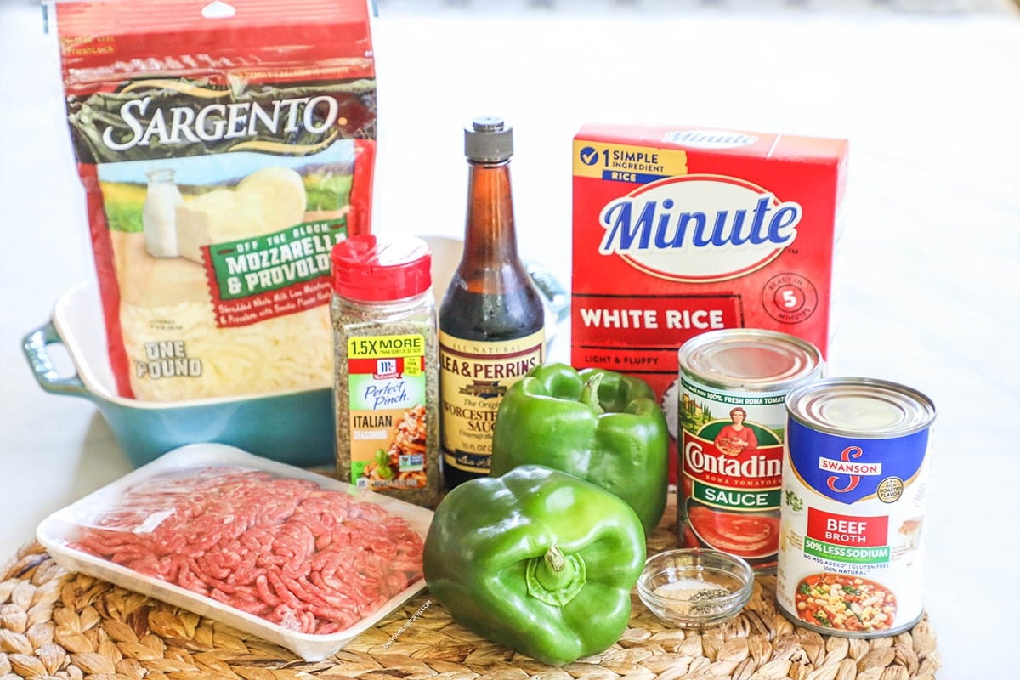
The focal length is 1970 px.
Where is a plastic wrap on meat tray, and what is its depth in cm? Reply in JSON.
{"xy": [249, 546], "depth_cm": 103.1}
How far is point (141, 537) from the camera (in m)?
1.05
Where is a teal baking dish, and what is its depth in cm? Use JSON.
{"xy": [230, 415], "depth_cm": 113.8}
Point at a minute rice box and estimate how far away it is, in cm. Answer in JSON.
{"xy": [699, 243], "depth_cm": 108.1}
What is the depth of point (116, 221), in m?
1.12
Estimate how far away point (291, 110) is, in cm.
112.0
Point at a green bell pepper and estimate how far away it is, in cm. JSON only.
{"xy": [535, 563], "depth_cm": 97.9}
